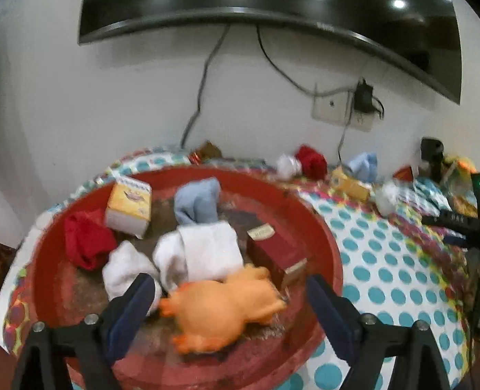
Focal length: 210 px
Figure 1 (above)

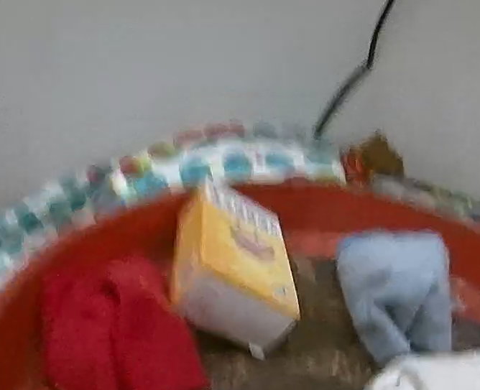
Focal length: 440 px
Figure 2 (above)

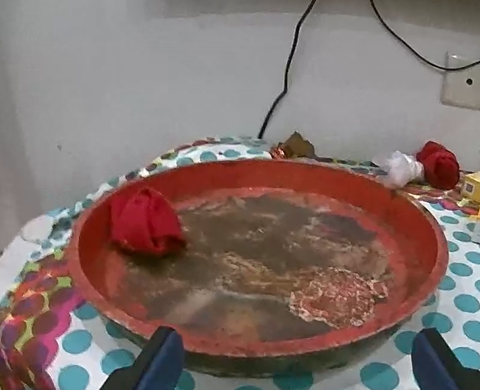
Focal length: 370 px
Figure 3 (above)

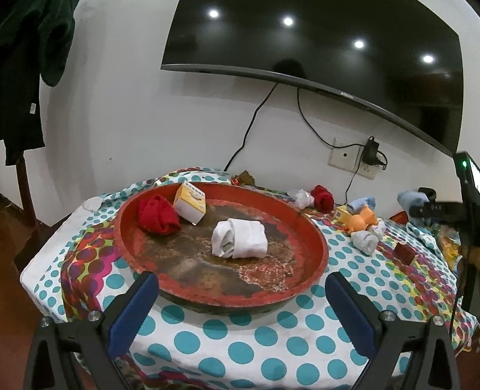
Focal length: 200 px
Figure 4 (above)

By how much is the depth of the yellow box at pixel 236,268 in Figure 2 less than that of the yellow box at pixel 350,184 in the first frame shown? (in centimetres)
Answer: 18.3cm
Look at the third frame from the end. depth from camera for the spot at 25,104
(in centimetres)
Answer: Approx. 53.7cm
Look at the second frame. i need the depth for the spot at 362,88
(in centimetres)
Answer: Approx. 42.6cm
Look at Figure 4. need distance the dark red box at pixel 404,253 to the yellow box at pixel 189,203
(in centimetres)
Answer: Approx. 47.7cm
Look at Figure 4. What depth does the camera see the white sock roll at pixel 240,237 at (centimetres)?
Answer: Approx. 27.1cm
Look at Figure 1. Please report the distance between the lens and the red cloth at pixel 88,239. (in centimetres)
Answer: Approx. 16.4cm
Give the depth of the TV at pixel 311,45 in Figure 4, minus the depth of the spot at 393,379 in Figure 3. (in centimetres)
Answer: 18.3cm
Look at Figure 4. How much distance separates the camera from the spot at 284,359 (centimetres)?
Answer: Approx. 14.4cm
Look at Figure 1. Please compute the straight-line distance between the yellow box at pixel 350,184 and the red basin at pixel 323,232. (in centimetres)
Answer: Approx. 21.8cm
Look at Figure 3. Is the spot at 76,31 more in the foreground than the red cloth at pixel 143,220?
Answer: No
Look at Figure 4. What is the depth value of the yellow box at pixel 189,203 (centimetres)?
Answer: Approx. 32.9cm
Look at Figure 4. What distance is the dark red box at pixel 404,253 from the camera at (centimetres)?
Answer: Approx. 34.5cm
